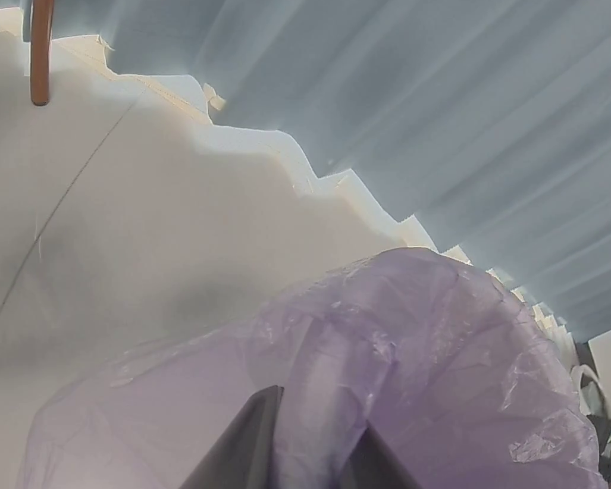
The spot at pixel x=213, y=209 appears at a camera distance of 18.1 inches.
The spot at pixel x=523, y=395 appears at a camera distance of 6.3 inches.
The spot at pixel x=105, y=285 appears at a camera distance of 12.2 inches.
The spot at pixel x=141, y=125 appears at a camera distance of 17.7 inches.
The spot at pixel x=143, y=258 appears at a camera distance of 14.0 inches.
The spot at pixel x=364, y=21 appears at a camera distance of 16.7 inches.
